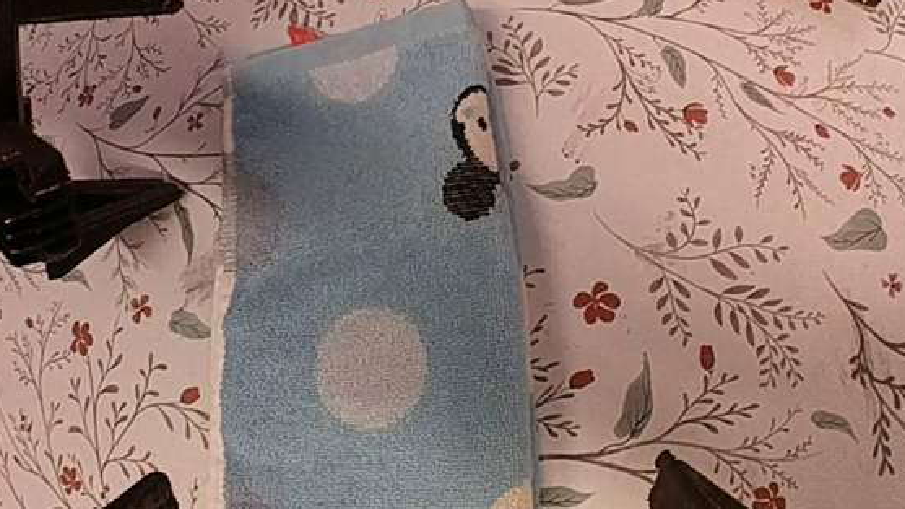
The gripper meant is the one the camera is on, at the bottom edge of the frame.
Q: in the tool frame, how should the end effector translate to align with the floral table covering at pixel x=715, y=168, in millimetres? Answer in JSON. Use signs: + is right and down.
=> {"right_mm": 126, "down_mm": -21}
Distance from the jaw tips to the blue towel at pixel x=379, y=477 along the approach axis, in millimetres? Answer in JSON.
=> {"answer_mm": 65}
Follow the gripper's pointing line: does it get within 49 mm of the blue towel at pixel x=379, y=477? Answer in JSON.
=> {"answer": false}
